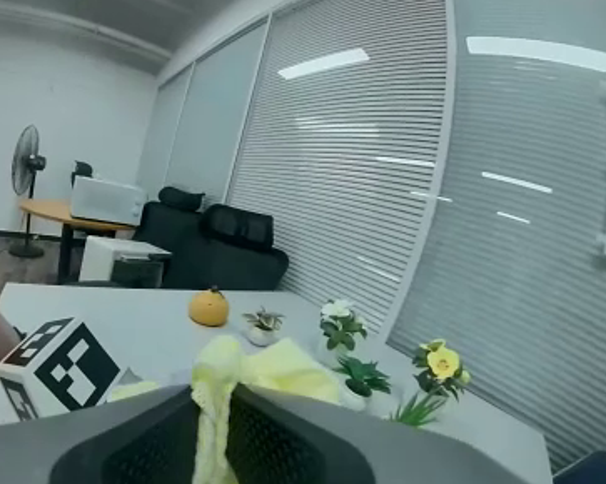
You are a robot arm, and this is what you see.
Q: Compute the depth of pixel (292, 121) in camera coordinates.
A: around 4.2ft
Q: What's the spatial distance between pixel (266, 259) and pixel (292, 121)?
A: around 2.4ft
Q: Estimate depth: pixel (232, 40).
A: around 5.8ft
